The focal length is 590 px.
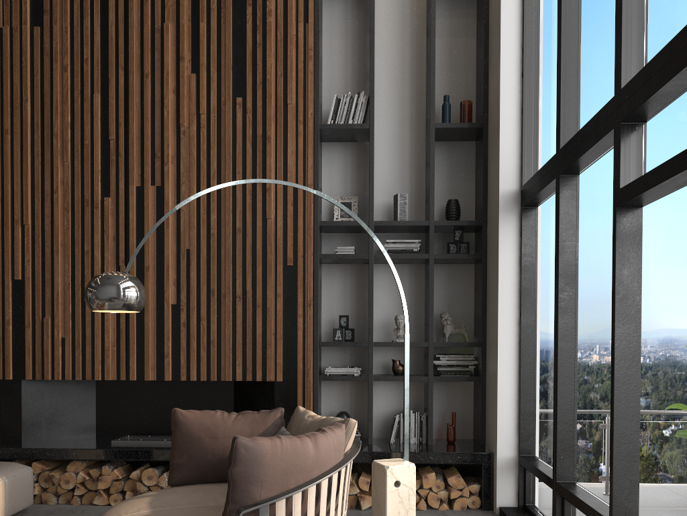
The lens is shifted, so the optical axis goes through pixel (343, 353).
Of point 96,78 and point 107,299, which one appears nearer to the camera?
point 107,299

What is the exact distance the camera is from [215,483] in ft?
12.6

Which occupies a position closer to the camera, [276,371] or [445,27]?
[276,371]

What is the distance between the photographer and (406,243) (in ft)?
16.5

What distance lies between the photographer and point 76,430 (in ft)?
17.3

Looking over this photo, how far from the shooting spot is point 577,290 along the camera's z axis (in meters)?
3.60

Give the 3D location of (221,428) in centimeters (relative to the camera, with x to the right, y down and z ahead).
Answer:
(-80, 49, 382)

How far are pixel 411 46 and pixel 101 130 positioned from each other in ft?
9.17

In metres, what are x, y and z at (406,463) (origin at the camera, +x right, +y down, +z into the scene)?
(0.42, 0.74, 3.93)

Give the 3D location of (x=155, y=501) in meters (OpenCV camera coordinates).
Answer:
(-1.07, 0.84, 3.36)

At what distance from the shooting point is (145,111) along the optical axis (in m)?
4.83

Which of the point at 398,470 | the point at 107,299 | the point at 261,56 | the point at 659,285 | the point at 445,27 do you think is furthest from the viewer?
the point at 659,285

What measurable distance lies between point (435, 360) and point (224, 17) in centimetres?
335

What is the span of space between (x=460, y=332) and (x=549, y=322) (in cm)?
110

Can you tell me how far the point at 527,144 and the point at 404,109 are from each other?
52.0 inches

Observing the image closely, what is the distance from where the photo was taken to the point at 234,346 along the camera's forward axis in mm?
4877

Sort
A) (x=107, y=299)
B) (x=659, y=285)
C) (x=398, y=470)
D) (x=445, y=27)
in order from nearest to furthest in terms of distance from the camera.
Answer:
(x=107, y=299)
(x=398, y=470)
(x=445, y=27)
(x=659, y=285)

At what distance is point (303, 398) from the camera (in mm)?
4866

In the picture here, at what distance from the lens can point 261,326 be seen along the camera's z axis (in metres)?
4.85

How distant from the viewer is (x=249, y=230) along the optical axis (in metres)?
4.84

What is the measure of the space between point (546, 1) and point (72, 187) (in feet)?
13.0

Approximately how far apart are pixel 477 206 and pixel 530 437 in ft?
6.76

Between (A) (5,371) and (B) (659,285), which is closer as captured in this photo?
(A) (5,371)
